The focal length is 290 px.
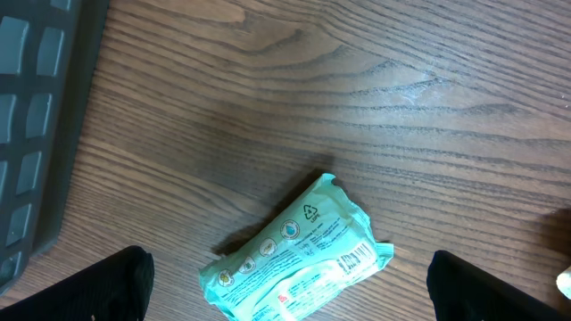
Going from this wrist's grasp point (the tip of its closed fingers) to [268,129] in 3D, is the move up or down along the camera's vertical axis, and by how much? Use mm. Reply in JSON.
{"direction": "up", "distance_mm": 56}

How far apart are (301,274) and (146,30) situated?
20.0 centimetres

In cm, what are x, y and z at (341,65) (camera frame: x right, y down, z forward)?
(3.5, -6.3, 19.2)

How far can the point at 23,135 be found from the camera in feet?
0.519

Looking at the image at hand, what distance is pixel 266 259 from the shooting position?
19.2cm

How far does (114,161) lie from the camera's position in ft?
0.729

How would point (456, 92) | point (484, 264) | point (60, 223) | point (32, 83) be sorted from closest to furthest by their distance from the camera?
point (32, 83) < point (456, 92) < point (484, 264) < point (60, 223)

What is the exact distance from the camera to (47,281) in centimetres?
25.2

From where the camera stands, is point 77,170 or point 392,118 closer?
point 392,118

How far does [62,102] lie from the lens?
0.609 ft

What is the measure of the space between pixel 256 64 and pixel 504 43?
0.158 m

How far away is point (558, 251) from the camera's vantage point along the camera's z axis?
0.202 metres

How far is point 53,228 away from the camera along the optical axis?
0.230m

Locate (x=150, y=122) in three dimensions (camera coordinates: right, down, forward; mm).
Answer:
(-101, -29, 213)

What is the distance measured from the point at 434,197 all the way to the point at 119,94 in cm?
23.9

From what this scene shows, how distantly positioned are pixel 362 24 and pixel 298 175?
0.357 feet

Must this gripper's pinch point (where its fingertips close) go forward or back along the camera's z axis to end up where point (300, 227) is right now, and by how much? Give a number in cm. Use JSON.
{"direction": "forward", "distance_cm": 9.2}

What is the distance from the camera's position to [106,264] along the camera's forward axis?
77mm

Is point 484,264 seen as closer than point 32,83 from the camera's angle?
No

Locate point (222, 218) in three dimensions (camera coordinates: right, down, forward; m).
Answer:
(-0.050, 0.044, 0.223)

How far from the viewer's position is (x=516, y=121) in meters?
0.188

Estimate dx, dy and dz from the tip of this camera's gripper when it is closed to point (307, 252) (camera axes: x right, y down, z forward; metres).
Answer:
(0.014, 0.027, 0.098)

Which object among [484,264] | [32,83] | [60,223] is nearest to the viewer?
[32,83]

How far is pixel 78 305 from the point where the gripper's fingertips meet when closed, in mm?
56

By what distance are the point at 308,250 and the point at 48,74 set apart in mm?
186

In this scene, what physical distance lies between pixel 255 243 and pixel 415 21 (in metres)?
0.177

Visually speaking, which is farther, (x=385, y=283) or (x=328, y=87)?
(x=385, y=283)
